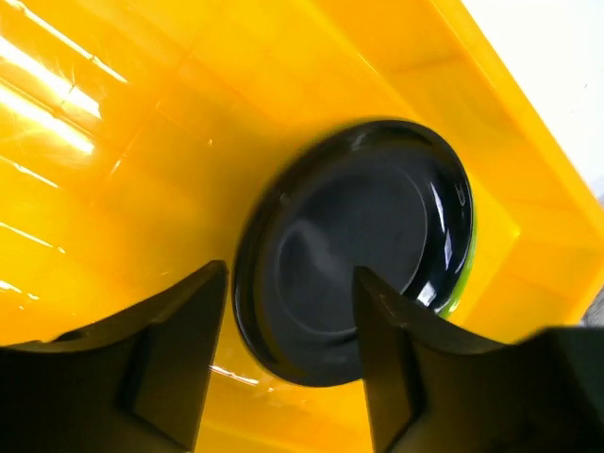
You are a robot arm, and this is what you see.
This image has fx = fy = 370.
how far ahead along the gripper direction is the yellow plastic bin at (152, 113)
[inches] Answer in JSON.

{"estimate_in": 2.3}

Sideways adjustment for the yellow plastic bin at (152, 113)? [inches] Answer in JSON. Use signs: + is left.

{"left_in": 2.4}

